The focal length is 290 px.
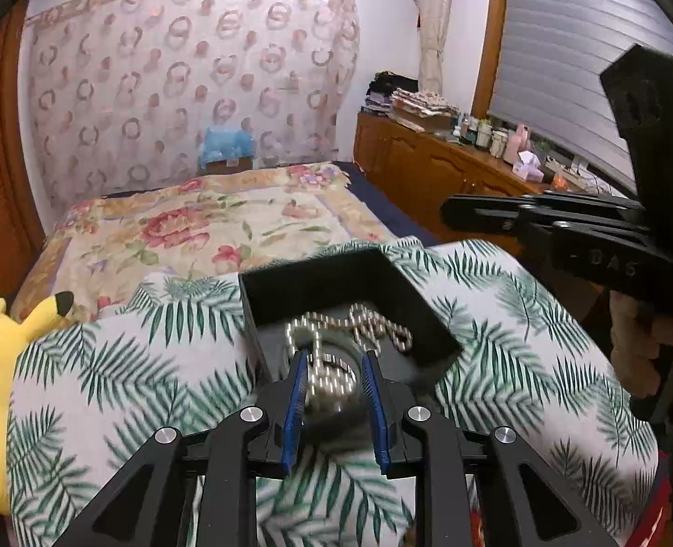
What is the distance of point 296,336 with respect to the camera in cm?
21.1

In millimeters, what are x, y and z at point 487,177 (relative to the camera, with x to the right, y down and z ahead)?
(723, -467, 1184)

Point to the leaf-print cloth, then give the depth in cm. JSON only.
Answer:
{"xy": [127, 368], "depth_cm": 18.8}

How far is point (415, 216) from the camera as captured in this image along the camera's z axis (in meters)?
1.713

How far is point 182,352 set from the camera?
0.213 m

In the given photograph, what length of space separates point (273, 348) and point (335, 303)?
74 mm

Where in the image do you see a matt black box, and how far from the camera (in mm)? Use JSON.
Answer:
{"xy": [336, 275], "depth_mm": 255}

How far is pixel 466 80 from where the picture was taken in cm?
146.8

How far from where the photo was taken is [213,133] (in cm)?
162.0

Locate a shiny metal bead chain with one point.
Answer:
[317, 353]

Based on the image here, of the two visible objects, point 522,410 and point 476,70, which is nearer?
point 522,410

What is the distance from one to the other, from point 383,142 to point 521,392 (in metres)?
1.903

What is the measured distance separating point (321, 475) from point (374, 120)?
2.106 m

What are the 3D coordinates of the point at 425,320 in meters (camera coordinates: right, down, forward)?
(0.070, 0.037, 0.215)

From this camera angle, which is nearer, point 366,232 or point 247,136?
point 366,232

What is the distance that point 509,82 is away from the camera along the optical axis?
1.243 meters

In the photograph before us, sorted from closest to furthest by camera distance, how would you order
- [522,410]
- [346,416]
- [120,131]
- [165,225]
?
[346,416]
[522,410]
[165,225]
[120,131]

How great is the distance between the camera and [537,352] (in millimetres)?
254

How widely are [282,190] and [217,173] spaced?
0.703m

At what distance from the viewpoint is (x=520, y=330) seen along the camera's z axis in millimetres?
278
